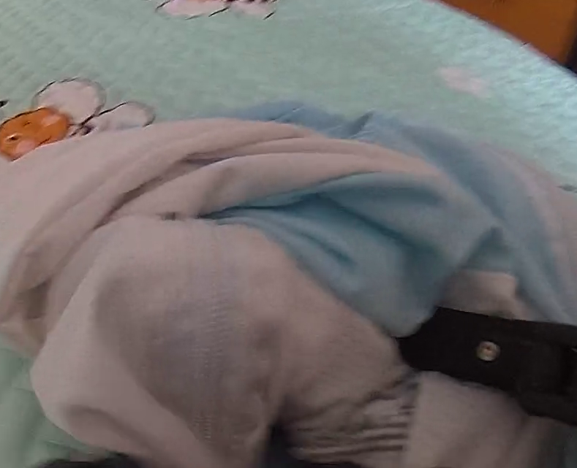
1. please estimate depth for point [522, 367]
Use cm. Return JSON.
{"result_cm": 10.3}
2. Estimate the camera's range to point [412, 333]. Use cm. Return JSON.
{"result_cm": 12.9}
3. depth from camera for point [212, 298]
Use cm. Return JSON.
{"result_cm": 11.0}
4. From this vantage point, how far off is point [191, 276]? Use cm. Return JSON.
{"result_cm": 11.0}
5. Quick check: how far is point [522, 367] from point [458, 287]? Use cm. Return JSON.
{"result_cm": 3.5}
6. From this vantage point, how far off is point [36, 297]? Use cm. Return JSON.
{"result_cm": 12.7}
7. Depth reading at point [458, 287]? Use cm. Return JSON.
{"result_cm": 13.5}
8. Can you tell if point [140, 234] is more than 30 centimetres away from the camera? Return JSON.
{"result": false}
